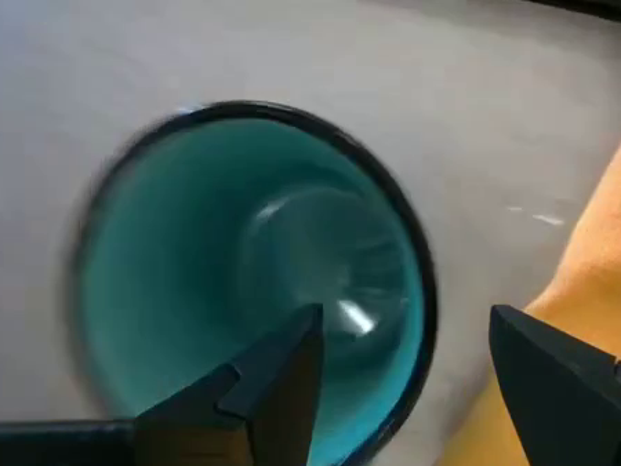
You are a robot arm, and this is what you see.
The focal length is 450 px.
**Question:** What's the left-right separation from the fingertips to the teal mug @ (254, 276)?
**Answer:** left by 66 mm

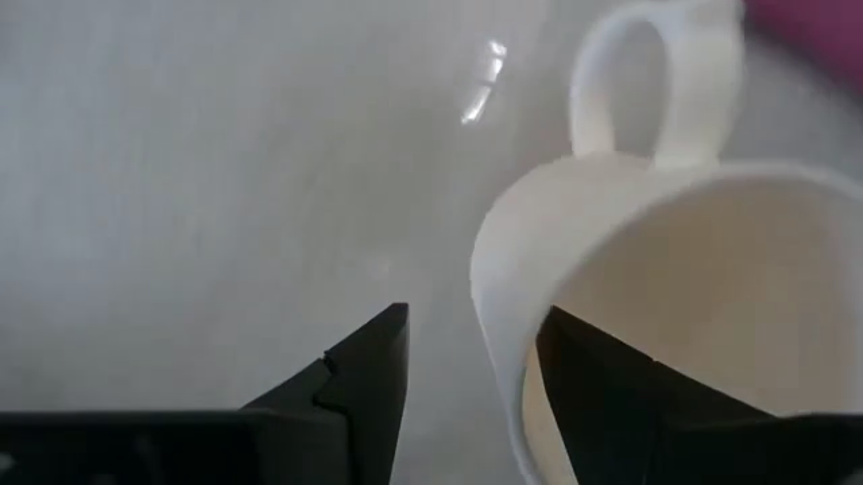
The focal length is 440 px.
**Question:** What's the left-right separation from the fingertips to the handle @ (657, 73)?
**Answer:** right by 74 mm

